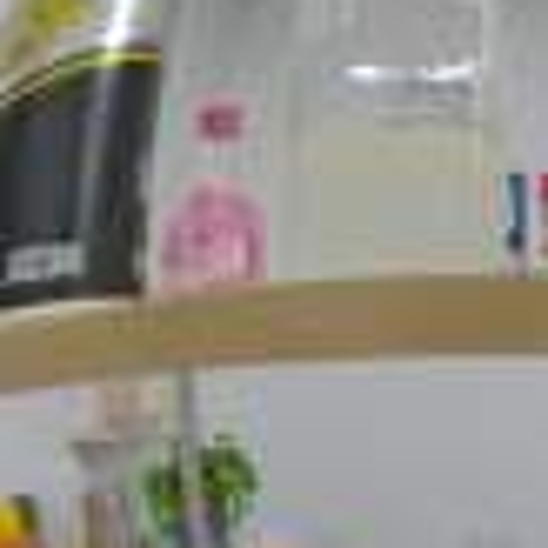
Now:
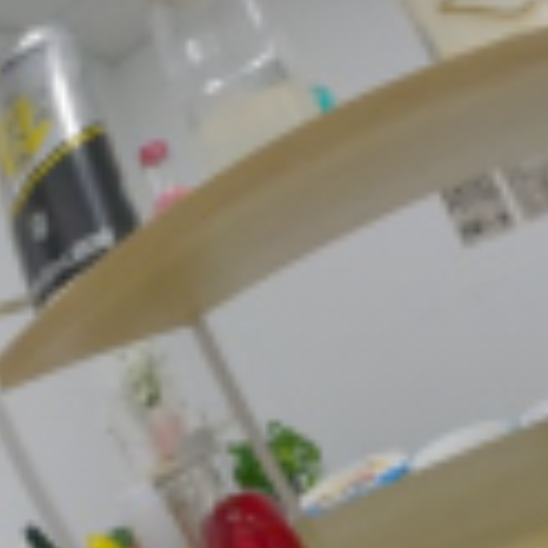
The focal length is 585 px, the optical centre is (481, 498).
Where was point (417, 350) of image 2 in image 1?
[393, 420]
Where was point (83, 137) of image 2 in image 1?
[126, 54]
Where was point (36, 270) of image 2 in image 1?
out of view
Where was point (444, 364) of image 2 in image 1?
[413, 444]
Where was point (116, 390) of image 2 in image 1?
hidden
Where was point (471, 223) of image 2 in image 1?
hidden
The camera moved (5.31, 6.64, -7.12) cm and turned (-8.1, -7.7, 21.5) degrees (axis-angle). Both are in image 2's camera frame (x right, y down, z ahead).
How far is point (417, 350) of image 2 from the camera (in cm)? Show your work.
In image 1: (393, 420)
Lens distortion: small
With the camera's turn undone = (393, 420) rotated by (8.1, 7.7, -21.5) degrees = (431, 361)
Shift in x = 431 - 417 = 14 px
Pixels from centre = 431 - 481 = -50 px
Depth = (focal length * move right - pixels from centre * move ahead) / shift = (585 * 5.31 - (-50) * (-7.12)) / 14 = (3106.35 - 356) / 14 = 2750.35 / 14 = 196.5 cm
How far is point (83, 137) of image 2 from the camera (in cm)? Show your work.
In image 1: (126, 54)
Lens distortion: too large to triangulate
Estimated depth: about 15.1 cm
